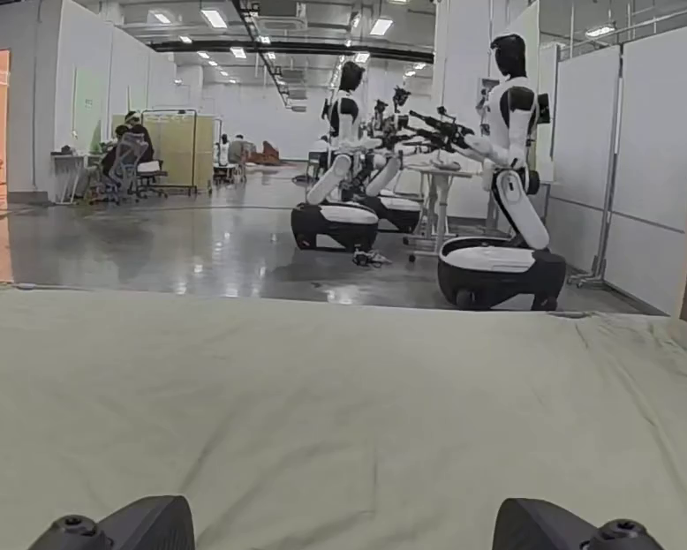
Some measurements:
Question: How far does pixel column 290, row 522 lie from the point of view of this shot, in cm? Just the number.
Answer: 43.7

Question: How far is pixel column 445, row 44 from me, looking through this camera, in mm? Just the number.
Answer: 5954

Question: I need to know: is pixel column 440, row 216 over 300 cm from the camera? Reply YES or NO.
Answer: YES

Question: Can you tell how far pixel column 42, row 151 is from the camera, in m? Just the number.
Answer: 6.445

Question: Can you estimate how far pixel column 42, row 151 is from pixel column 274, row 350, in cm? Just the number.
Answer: 734.1

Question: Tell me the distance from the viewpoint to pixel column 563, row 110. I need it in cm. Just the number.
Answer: 401.9

